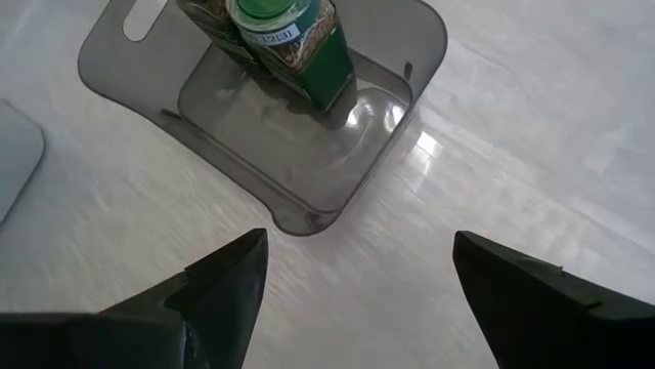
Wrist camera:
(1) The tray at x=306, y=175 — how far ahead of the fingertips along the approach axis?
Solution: Still 148mm.
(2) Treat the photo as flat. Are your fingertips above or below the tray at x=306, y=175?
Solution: The fingertips appear below the tray at x=306, y=175 in the photo.
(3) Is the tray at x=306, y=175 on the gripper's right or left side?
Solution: Easy: left.
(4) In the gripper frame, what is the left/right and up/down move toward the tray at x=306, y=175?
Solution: It's 28mm to the left and 27mm down.
